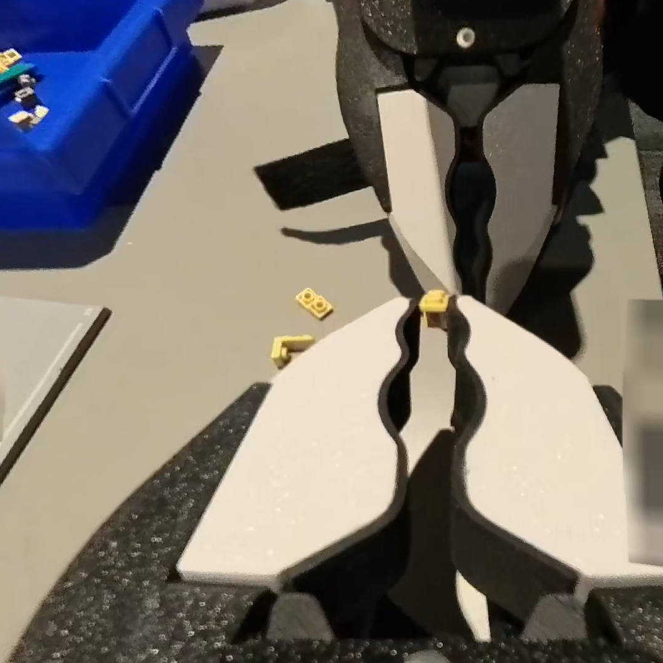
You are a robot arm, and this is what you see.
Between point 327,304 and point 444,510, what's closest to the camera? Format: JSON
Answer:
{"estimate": "point 444,510"}
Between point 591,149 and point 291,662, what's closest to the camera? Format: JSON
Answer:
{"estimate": "point 291,662"}
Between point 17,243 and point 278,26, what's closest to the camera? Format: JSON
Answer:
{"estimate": "point 17,243"}
